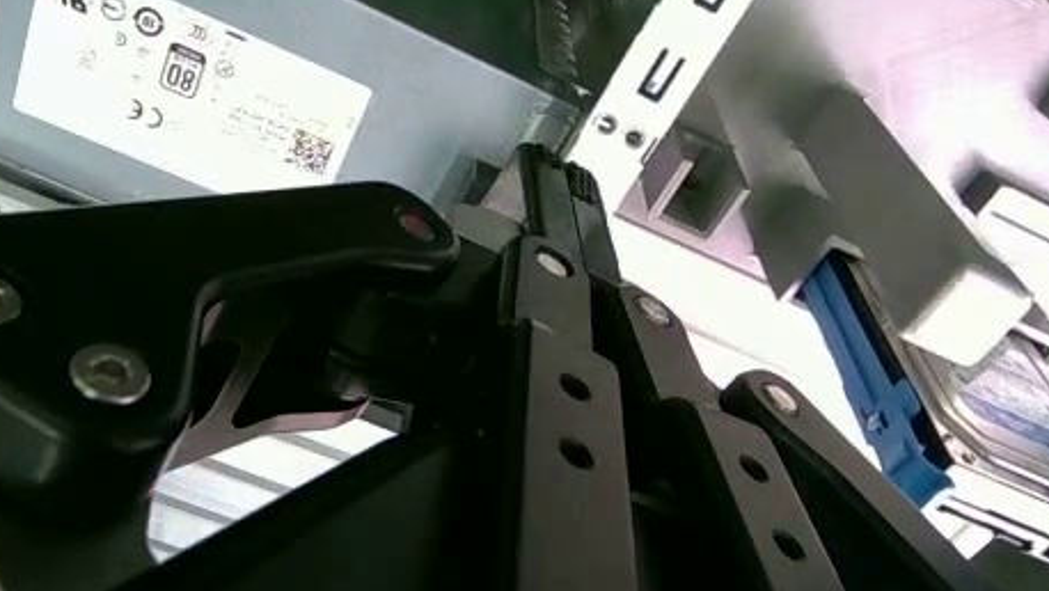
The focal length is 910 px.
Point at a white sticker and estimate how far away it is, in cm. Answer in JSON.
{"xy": [140, 74], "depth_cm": 21.1}
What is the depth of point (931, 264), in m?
0.260
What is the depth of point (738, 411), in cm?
11.6
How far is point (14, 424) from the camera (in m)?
0.068
